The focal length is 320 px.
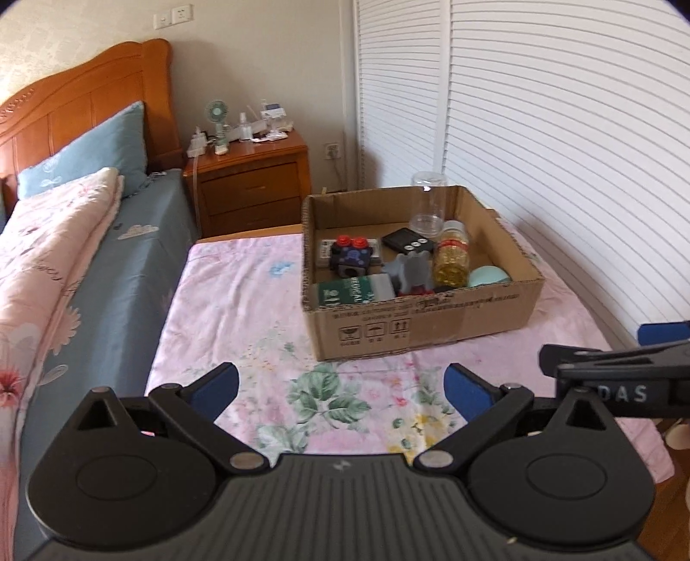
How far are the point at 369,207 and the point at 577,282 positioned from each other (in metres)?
0.419

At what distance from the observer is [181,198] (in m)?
1.022

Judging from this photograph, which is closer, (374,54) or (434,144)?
(434,144)

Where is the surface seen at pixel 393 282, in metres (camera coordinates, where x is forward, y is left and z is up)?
(0.335, -0.055, 0.008)

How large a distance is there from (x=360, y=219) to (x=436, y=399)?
0.305 metres

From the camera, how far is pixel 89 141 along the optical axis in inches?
33.22

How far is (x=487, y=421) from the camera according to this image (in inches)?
2.86

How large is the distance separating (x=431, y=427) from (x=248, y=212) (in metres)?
1.140

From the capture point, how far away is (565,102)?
38.3 centimetres

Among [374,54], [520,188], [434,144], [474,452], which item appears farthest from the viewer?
[374,54]

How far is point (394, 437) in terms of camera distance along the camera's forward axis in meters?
0.261

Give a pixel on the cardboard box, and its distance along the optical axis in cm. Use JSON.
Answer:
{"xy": [425, 322], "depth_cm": 30.1}

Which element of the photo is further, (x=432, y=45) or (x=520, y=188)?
(x=432, y=45)

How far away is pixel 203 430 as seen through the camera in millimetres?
70

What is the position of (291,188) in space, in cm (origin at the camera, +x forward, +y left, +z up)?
(120.9, 19.7, 39.7)

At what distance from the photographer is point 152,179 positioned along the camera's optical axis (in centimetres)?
103.5

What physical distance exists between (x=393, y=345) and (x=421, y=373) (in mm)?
40

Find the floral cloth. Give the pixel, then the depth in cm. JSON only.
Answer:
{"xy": [242, 302], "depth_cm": 40.4}

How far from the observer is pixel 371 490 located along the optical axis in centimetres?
5.0
